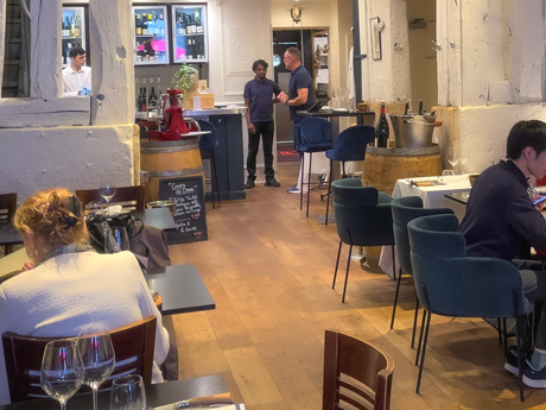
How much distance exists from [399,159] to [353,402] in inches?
208

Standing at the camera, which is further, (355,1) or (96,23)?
(355,1)

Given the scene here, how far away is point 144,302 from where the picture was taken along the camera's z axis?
2787 millimetres

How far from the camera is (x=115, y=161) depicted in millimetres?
6256

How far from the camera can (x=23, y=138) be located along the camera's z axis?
6103 millimetres

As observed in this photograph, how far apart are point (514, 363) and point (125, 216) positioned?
2123mm

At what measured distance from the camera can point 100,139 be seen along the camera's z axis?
6217 millimetres

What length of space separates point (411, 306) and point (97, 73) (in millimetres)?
2658

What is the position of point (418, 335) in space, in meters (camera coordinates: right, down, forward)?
(0.88, 0.79, 5.37)

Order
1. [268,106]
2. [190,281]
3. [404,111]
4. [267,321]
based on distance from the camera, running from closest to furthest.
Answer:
[190,281], [267,321], [404,111], [268,106]

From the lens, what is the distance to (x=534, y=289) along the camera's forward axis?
14.0 feet

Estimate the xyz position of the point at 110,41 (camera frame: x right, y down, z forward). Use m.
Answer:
(-1.09, -1.12, 6.31)

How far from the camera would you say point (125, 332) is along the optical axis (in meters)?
2.52

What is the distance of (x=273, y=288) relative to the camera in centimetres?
675

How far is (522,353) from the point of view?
4.45 meters

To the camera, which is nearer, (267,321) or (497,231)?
(497,231)

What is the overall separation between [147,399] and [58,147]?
13.2ft

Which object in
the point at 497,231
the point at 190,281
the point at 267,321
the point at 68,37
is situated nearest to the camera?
the point at 190,281

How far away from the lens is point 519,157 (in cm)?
439

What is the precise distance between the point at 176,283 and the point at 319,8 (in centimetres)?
1394

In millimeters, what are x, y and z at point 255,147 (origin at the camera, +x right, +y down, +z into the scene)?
(-221, -767, 12180)

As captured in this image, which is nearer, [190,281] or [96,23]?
[190,281]

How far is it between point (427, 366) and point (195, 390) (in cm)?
263
